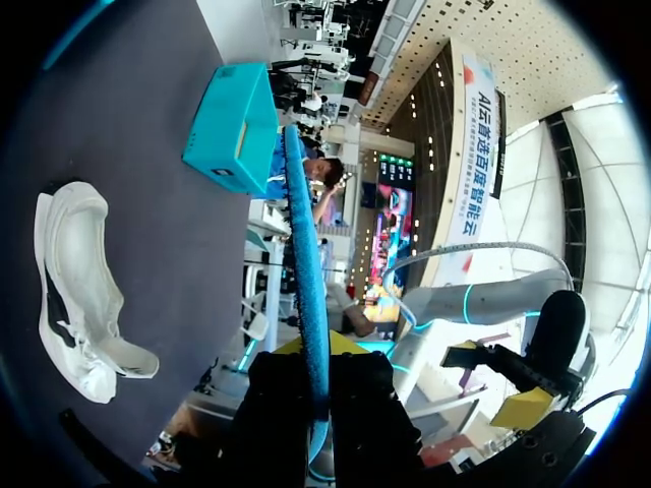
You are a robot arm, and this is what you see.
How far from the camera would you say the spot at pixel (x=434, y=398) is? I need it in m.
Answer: 2.71 meters
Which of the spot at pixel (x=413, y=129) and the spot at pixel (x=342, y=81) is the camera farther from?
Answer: the spot at pixel (x=413, y=129)
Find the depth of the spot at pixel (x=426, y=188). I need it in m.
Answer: 6.28 meters
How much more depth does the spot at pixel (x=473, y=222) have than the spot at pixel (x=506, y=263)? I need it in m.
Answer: 1.09 meters
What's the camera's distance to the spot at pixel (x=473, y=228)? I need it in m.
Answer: 5.38 meters
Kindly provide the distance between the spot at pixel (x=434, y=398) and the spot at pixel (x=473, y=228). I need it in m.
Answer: 4.94 meters
